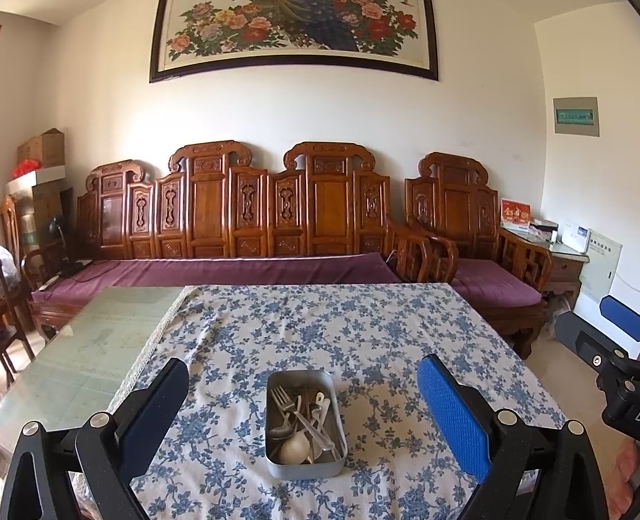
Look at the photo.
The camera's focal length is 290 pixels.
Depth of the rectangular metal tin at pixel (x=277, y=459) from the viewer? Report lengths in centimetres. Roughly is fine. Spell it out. Thirty-six centimetres
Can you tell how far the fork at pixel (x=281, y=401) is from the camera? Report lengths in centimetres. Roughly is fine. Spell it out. Forty-eight centimetres
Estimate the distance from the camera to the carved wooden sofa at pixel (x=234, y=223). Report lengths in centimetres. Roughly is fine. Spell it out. One hundred fifty-nine centimetres
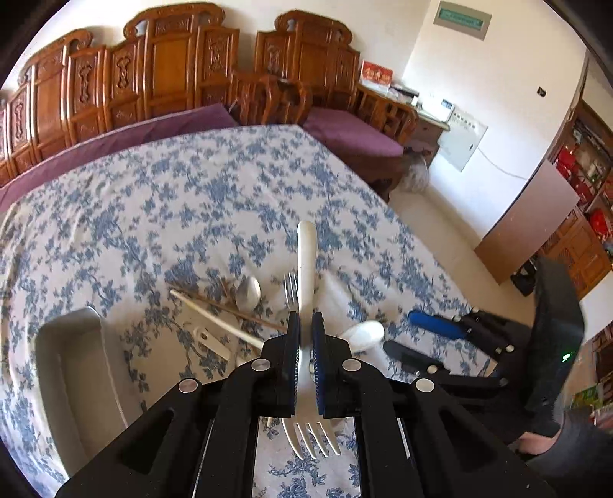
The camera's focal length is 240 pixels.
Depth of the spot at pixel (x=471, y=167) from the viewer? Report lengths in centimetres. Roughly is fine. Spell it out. One hundred twenty-seven centimetres
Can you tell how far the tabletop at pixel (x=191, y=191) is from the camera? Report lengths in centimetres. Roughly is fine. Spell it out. Thirty-nine centimetres
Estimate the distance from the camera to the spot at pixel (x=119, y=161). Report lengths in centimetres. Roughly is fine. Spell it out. Forty-one centimetres
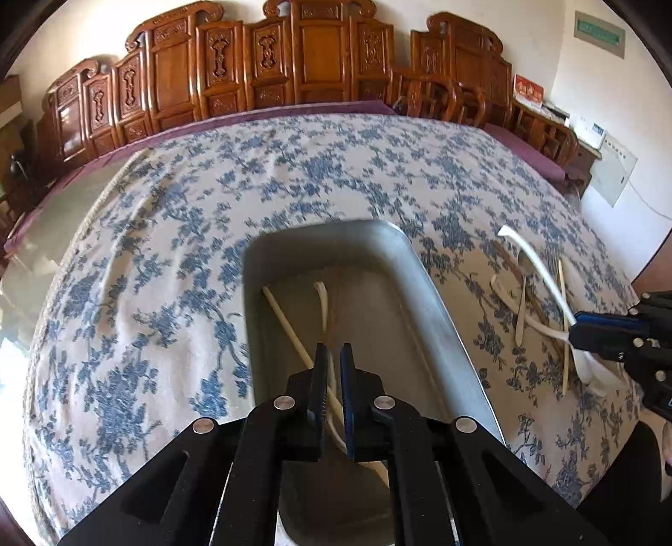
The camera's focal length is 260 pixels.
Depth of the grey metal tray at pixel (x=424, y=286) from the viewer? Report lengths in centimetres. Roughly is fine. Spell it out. Eighteen centimetres
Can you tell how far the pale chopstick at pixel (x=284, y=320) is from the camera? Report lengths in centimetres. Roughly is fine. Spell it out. Nineteen centimetres
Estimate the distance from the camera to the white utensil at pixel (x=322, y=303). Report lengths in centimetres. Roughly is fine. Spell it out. Twenty-one centimetres
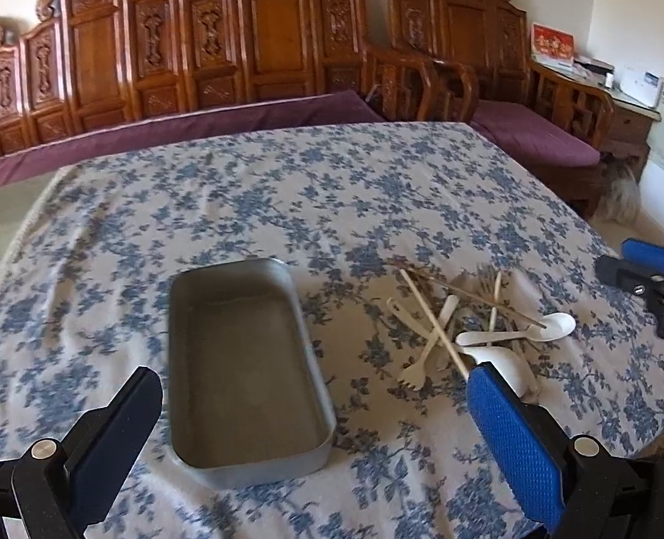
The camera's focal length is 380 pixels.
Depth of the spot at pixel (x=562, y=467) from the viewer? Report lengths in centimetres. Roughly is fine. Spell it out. Six centimetres
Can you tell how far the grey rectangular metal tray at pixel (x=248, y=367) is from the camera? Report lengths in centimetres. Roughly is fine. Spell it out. Thirty-five centimetres
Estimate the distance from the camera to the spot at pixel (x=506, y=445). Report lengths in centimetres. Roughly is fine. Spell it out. Nine centimetres
